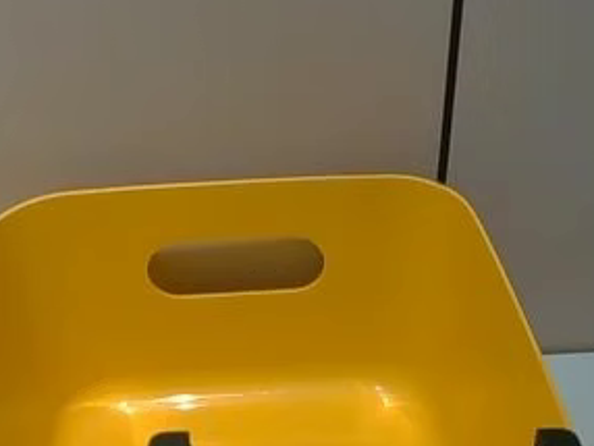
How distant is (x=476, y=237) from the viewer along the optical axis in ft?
1.091

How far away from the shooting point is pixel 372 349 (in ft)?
1.329

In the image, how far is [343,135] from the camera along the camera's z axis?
0.359 meters

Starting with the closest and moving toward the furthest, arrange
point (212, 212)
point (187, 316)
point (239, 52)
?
1. point (239, 52)
2. point (212, 212)
3. point (187, 316)

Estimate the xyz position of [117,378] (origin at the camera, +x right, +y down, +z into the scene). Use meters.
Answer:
(-0.089, 0.078, 0.403)

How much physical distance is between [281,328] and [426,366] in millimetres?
73

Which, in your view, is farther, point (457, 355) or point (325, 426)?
point (325, 426)

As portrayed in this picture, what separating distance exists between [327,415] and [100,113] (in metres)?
0.179

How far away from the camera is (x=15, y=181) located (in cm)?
36.4

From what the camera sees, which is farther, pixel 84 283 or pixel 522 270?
pixel 522 270

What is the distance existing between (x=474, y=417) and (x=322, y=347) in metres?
0.097

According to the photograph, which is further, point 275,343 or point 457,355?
point 275,343

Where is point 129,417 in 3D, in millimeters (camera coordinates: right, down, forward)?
(-82, 97, 398)

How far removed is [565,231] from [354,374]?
12.5cm

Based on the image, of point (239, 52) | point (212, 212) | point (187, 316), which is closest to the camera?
point (239, 52)

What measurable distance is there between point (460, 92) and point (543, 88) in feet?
0.116

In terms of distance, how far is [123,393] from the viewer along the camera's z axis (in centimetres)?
40.4

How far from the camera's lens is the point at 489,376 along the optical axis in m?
0.312

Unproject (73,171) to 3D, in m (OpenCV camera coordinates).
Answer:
(-0.098, -0.022, 0.363)

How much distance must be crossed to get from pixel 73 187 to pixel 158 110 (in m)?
0.055

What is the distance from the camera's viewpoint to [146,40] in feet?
1.087

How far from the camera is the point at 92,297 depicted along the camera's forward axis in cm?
37.8

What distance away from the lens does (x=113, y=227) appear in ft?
1.188
